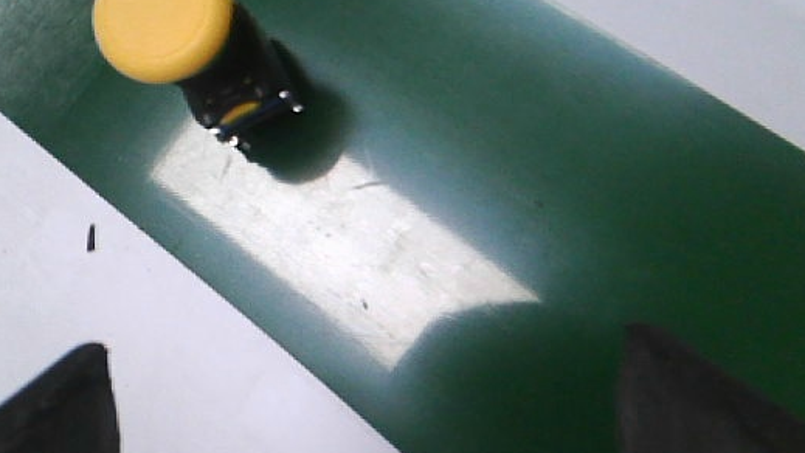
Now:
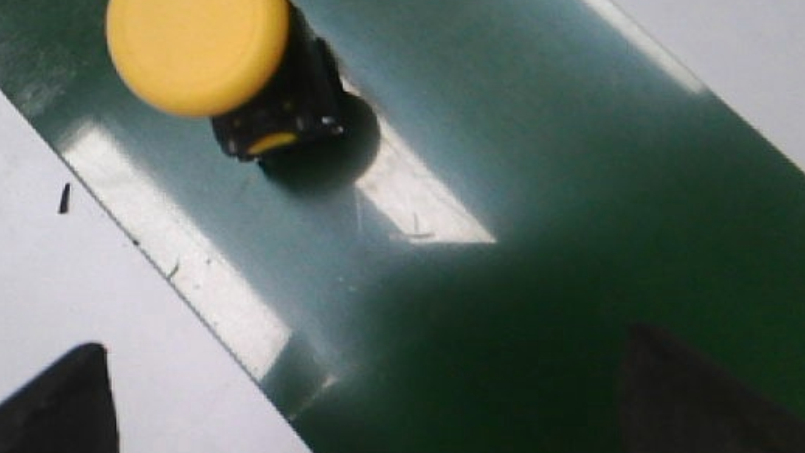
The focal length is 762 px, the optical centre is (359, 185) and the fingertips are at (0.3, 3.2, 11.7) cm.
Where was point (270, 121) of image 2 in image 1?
[235, 95]
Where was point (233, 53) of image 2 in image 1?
[190, 30]
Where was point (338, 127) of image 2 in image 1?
[297, 105]
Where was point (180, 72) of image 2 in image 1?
[151, 48]
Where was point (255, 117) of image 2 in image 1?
[223, 94]
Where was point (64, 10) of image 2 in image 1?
[61, 52]
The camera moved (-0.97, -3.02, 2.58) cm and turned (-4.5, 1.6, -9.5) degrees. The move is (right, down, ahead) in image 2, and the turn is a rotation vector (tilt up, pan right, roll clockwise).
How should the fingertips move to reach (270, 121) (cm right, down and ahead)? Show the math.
Match in image 1: (235, 95)
Lens distortion: small
With the camera's turn undone = (235, 95) rotated by (4.5, -1.6, 9.5) degrees = (233, 12)
Parallax in y = 12 - 121 = -109 px
Pixels from centre = 12 - 185 = -173 px
Depth = (focal length · move down - pixels from centre · move ahead) / parallax = (762 · (-3.02) - (-173) · 2.58) / (-109) = (-2301.24 - (-446.34)) / (-109) = -1854.9 / (-109) = 17.0 cm
Right of the camera = (x - centre x) · depth / focal length = (270 - 359) · 17.0 / 762 = -2.0 cm
Down from the camera = (y - centre y) · depth / focal length = (121 - 185) · 17.0 / 762 = -1.4 cm
From the fingertips = (right, down, depth) - fingertips = (-2.0, -1.4, 17.0) - (0.3, 3.2, 11.7) = (-2.3, -4.6, 5.3) cm
Would the fingertips close on that exact spot? no
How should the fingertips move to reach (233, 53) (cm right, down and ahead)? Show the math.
Match in image 1: (190, 30)
Lens distortion: small
With the camera's turn undone = (190, 30) rotated by (4.5, -1.6, 9.5) degrees = (198, -63)
Parallax in y = -63 - 53 = -116 px
Pixels from centre = -63 - 185 = -248 px
Depth = (focal length · move down - pixels from centre · move ahead) / parallax = (762 · (-3.02) - (-248) · 2.58) / (-116) = (-2301.24 - (-639.84)) / (-116) = -1661.4 / (-116) = 14.3 cm
Right of the camera = (x - centre x) · depth / focal length = (233 - 359) · 14.3 / 762 = -2.4 cm
Down from the camera = (y - centre y) · depth / focal length = (53 - 185) · 14.3 / 762 = -2.5 cm
From the fingertips = (right, down, depth) - fingertips = (-2.4, -2.5, 14.3) - (0.3, 3.2, 11.7) = (-2.7, -5.7, 2.6) cm
Would the fingertips close on that exact spot? no
